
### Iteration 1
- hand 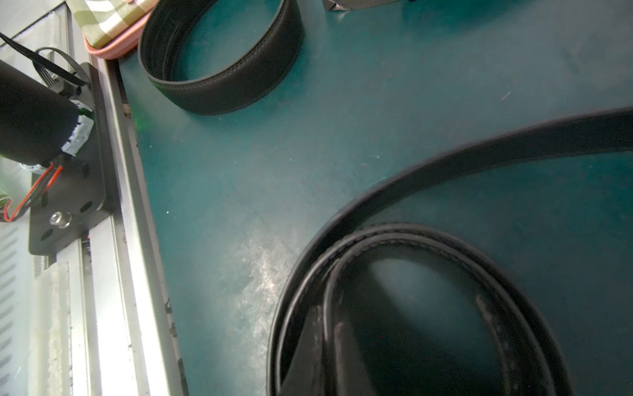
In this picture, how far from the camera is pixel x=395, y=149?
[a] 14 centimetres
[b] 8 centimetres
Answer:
a
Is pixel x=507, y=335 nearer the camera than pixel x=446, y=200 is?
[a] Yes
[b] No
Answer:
a
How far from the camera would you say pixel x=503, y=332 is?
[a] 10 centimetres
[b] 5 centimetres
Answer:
a

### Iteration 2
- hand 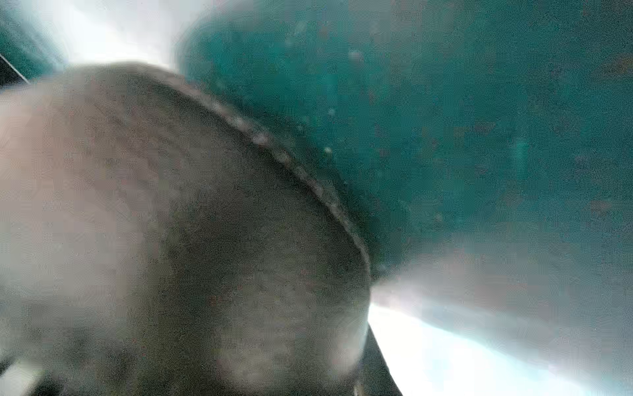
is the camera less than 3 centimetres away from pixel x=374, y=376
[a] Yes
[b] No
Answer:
b
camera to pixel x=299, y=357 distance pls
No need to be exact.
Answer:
6 centimetres
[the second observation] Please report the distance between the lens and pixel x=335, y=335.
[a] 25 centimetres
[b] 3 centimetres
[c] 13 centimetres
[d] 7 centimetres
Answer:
d
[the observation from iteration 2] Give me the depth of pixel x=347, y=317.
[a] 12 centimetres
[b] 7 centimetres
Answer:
b
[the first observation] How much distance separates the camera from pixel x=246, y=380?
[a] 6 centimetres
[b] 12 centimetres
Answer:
b
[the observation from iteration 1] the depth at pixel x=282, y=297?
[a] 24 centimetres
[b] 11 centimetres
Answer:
b
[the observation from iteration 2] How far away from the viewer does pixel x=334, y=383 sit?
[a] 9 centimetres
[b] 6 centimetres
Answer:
b
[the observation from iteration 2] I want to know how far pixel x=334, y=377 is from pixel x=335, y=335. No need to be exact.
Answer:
1 centimetre
